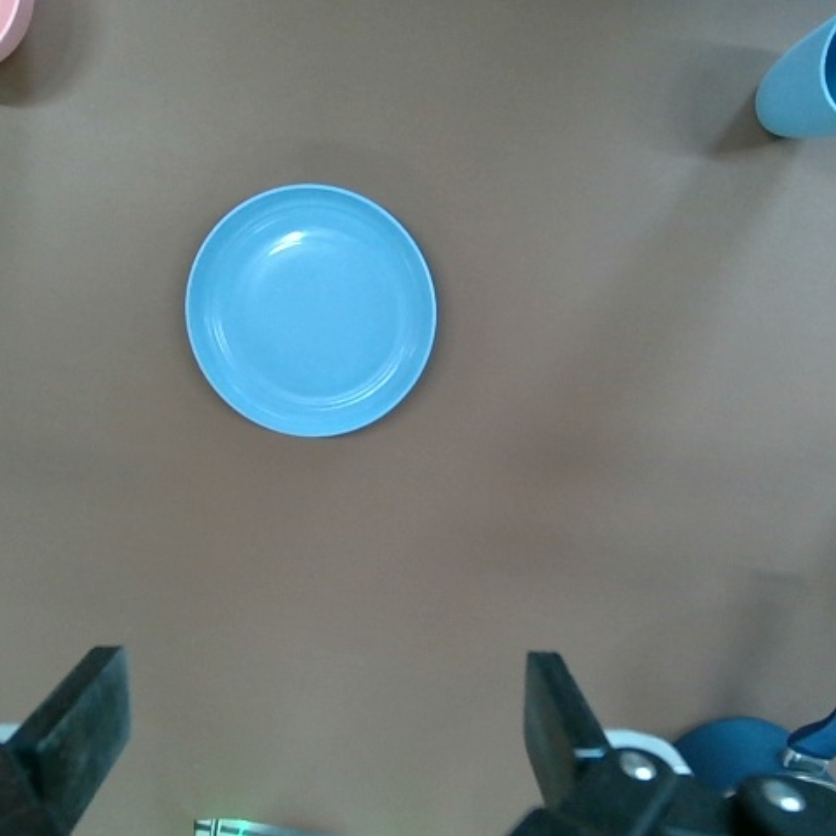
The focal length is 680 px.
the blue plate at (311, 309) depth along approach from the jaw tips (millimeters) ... 402
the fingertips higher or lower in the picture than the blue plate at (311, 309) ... lower
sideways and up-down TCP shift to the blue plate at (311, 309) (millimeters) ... left by 39 / up by 105
